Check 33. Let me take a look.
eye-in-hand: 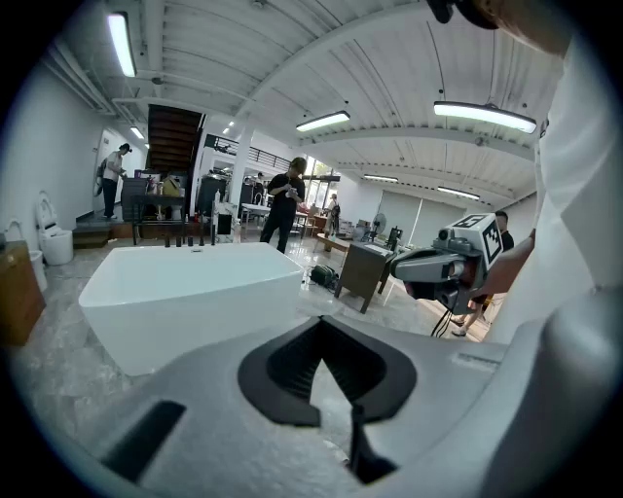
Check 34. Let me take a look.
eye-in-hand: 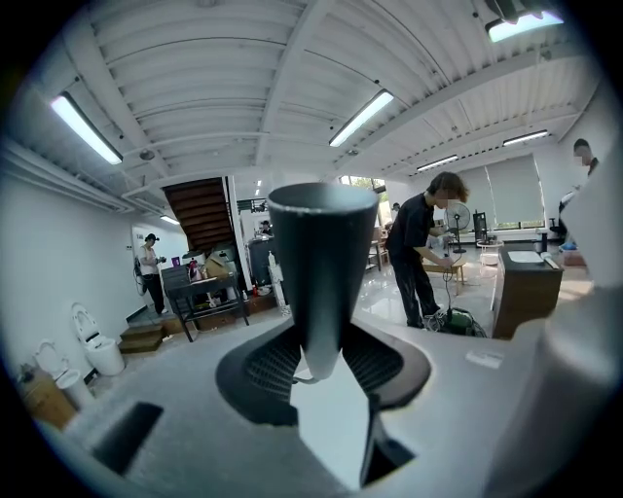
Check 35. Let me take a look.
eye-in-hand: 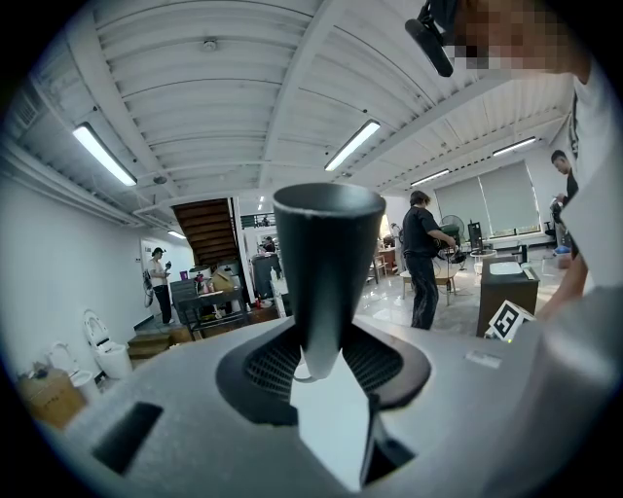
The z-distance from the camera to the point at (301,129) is 5.6 feet.
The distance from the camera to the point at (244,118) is 4.2 feet.
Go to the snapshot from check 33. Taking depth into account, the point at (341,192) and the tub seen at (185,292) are 22.7 feet apart.
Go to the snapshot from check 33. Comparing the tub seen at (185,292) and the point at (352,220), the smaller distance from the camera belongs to the tub seen at (185,292).
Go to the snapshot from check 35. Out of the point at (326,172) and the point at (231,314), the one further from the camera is the point at (326,172).
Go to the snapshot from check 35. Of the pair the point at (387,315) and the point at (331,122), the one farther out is the point at (387,315).
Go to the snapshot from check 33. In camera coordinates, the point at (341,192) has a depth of 21.8 feet.
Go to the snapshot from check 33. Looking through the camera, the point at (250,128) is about 8.9 feet away.
